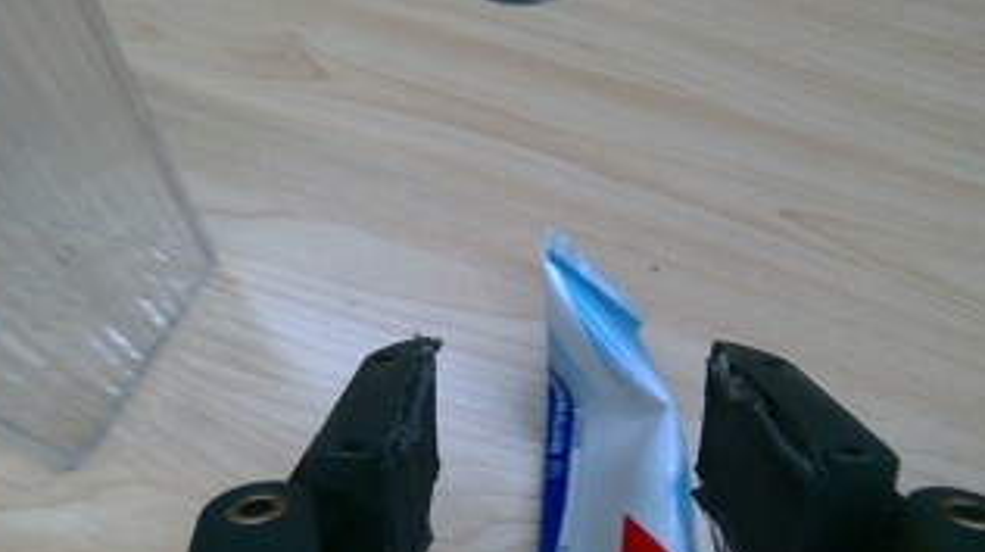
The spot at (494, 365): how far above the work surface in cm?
0.0 centimetres
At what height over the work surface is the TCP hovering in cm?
7.5 centimetres
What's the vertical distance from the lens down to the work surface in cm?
17.9 centimetres
